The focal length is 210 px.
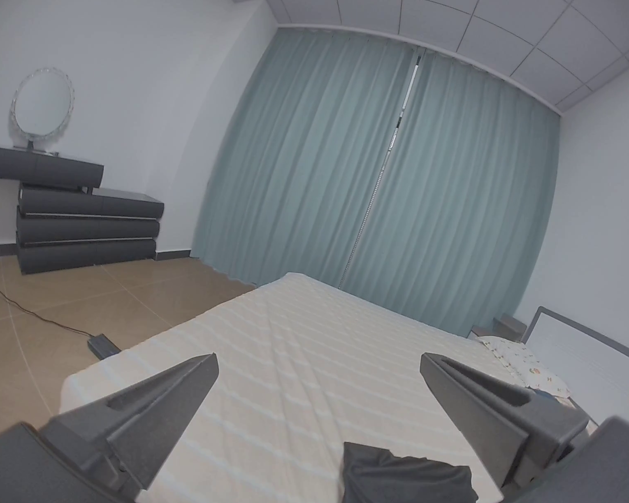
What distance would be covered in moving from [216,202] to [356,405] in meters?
2.15

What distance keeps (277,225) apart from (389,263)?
105.5 centimetres

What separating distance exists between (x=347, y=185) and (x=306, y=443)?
174.2 cm

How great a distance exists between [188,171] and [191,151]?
0.19m

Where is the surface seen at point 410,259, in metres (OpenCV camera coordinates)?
(0.813, 0.065, 1.708)

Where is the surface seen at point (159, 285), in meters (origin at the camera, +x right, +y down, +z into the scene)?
(-1.219, 0.260, 1.445)

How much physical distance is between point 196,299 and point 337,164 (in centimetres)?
159.9

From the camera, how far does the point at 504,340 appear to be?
1.17 m

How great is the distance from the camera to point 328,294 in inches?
52.70

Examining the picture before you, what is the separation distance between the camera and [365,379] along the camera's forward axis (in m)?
0.61

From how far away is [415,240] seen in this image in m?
1.69

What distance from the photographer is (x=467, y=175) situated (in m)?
1.54

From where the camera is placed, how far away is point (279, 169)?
1896mm

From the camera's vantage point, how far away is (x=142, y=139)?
1.46 meters

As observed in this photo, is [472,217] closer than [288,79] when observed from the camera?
Yes

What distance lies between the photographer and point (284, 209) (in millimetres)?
1906

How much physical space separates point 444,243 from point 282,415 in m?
1.76

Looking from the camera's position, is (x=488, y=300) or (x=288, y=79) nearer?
(x=488, y=300)

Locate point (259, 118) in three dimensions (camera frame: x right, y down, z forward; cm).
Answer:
(-55.5, -134.4, 192.0)

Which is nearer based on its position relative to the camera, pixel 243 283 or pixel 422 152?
pixel 422 152

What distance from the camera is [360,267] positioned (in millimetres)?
1804
